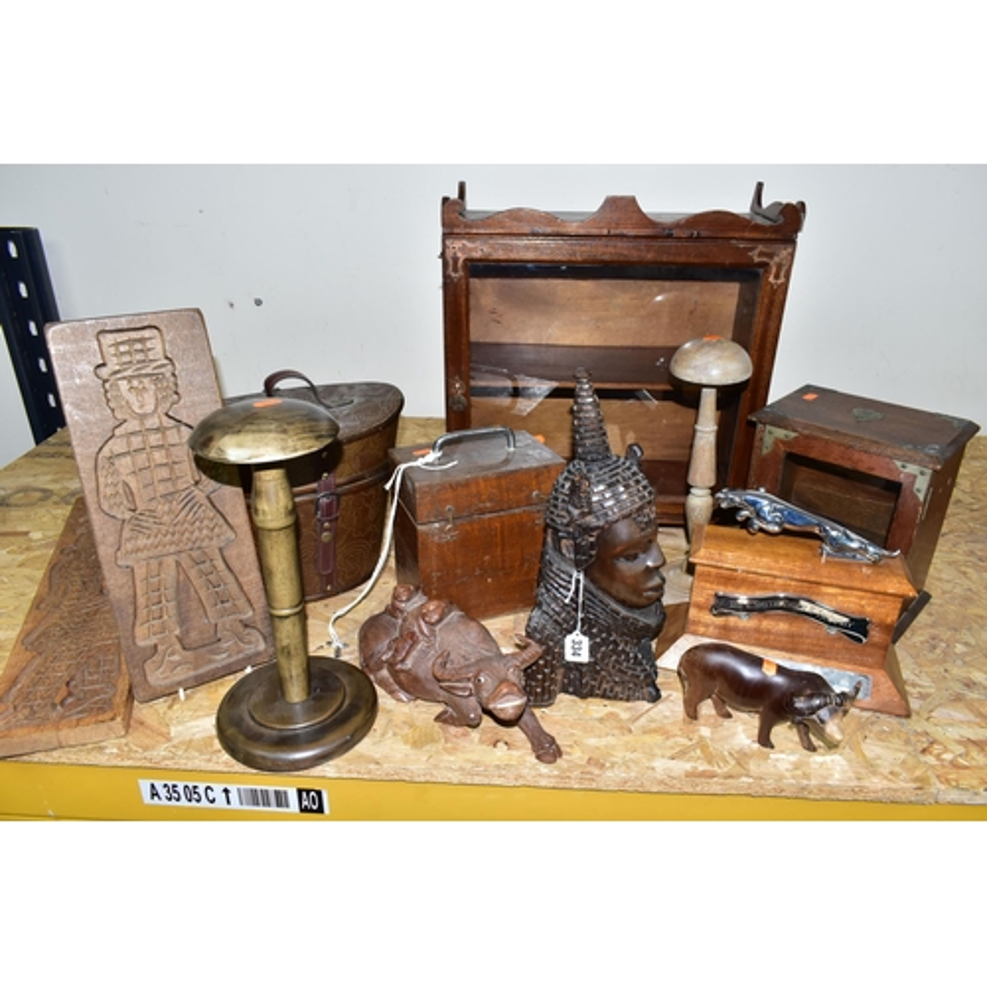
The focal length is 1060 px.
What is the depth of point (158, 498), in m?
1.113
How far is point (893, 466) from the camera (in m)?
1.221
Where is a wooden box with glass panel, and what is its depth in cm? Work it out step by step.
Position in the image: (612, 320)
Opposite edges: (447, 320), (778, 324)
Size in pixels = sqrt((778 - 447)^2 + (324 - 320)^2) = 331 px
Real size ≈ 45.7 cm
Depth = focal length * real size / size in pixels = 1060 * 45.7 / 331 = 146.4 cm
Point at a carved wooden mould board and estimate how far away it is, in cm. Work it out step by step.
Position in the image: (160, 500)
Opposite edges: (117, 318), (204, 682)
Size in pixels = sqrt((204 - 117)^2 + (682 - 318)^2) = 374 px
Real size ≈ 39.0 cm
Depth = focal length * real size / size in pixels = 1060 * 39.0 / 374 = 110.5 cm
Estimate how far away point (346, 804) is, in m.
1.111
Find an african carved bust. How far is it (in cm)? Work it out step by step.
Position in the image: (597, 571)
Opposite edges: (589, 378), (597, 693)
Size in pixels = sqrt((597 - 589)^2 + (693 - 378)^2) = 315 px
Real size ≈ 34.2 cm
Depth = focal length * real size / size in pixels = 1060 * 34.2 / 315 = 115.1 cm
